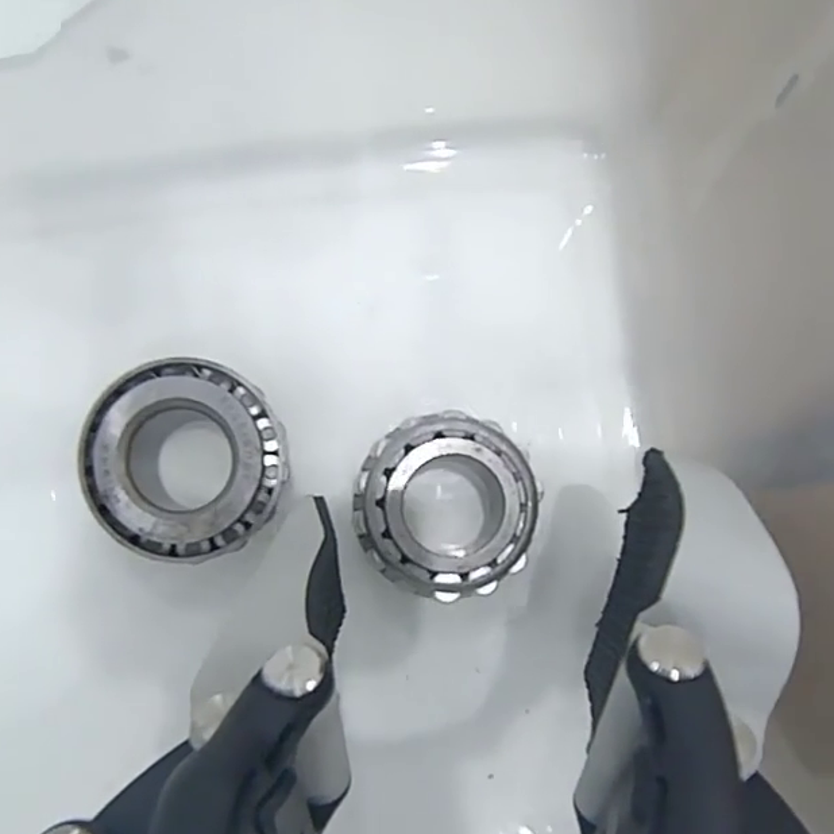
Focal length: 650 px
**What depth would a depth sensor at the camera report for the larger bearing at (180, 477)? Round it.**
around 0.13 m

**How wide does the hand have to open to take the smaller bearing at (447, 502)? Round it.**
around 0.04 m

